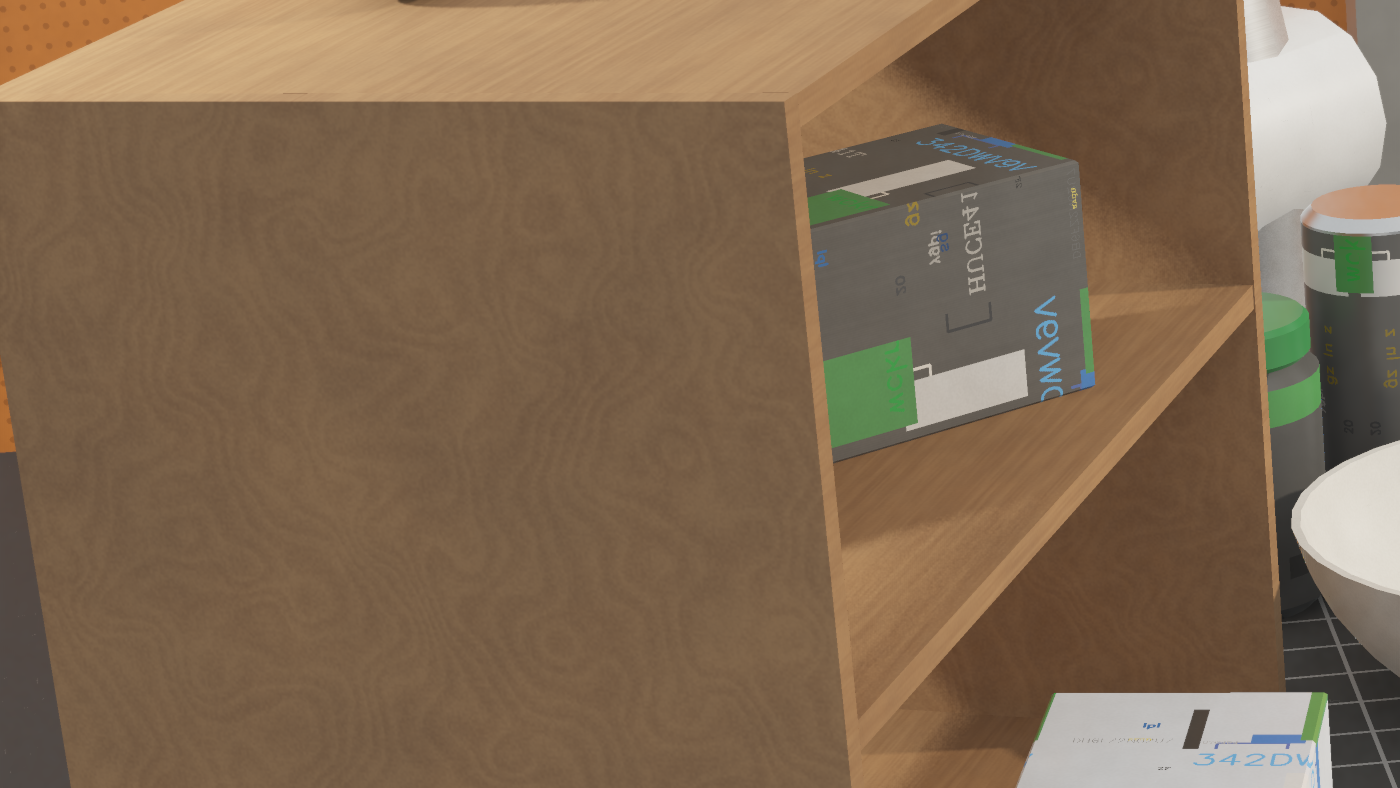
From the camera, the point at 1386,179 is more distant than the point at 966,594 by 9 ft.
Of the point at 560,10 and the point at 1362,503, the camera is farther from the point at 1362,503.
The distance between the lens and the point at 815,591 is 3 ft.
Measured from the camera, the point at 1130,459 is 4 ft away.
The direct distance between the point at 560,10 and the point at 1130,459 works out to 1 ft.
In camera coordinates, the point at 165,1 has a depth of 13 ft.
